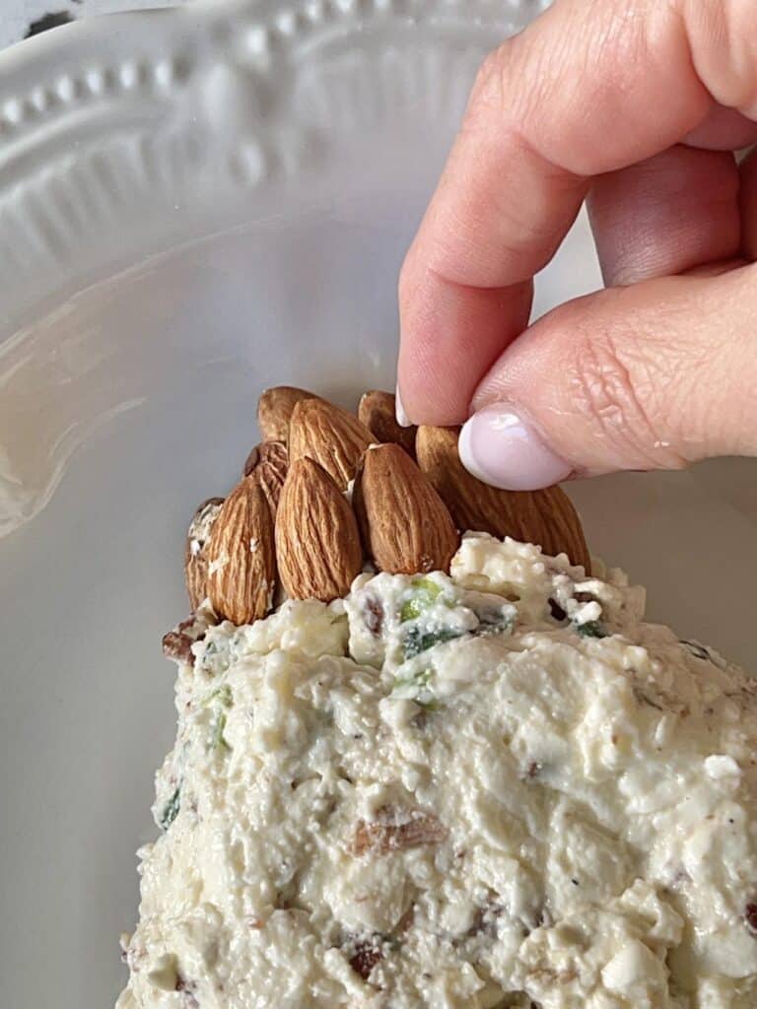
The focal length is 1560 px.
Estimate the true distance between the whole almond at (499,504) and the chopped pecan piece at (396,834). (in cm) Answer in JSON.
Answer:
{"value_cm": 4.7}
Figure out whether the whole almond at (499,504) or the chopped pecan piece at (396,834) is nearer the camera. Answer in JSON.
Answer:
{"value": "chopped pecan piece"}
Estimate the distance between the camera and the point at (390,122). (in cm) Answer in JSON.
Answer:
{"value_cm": 21.3}
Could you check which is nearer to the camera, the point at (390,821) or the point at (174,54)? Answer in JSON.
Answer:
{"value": "point at (390,821)"}
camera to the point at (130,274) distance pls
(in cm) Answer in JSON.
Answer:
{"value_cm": 21.1}
